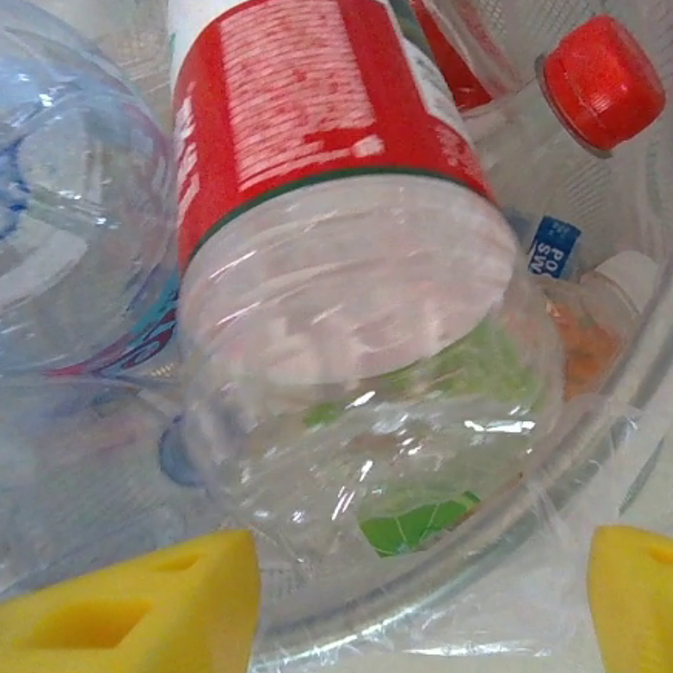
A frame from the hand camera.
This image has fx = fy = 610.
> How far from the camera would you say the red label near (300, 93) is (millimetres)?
109 mm
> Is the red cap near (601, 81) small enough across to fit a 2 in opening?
yes
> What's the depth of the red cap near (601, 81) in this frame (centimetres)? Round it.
14 cm
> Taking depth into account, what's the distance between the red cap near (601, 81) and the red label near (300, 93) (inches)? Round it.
3 in
